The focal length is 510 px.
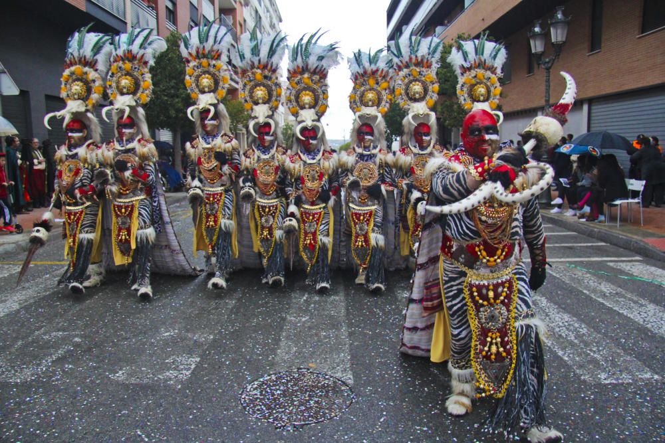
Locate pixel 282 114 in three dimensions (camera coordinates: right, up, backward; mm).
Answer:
(-1006, 2145, -10125)

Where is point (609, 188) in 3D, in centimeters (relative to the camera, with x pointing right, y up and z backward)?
(561, 66, -1023)

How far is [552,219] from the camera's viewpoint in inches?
472

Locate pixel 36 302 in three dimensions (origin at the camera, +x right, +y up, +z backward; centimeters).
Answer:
(-320, -88, -546)

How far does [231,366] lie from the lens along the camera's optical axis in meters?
3.86

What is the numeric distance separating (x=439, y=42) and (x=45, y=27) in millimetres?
15032

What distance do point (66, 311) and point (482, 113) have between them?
4.51 meters

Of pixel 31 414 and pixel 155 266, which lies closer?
pixel 31 414

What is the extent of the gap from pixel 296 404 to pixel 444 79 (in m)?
21.0

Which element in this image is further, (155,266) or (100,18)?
(100,18)

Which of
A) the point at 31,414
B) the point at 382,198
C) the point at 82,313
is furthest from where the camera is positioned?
the point at 382,198

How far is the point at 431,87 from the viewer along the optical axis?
20.3ft

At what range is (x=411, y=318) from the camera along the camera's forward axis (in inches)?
149

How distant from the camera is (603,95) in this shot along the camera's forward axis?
1716 cm

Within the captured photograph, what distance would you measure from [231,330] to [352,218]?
204cm

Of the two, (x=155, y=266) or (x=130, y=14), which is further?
(x=130, y=14)

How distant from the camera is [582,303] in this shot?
18.0ft

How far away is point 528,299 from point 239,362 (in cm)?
222

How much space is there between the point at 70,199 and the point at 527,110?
72.7 ft

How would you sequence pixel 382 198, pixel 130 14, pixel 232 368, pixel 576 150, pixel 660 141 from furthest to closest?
pixel 130 14 > pixel 660 141 > pixel 576 150 > pixel 382 198 > pixel 232 368

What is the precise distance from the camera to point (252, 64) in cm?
593

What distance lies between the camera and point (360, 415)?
3164mm

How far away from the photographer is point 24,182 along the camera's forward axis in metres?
12.5
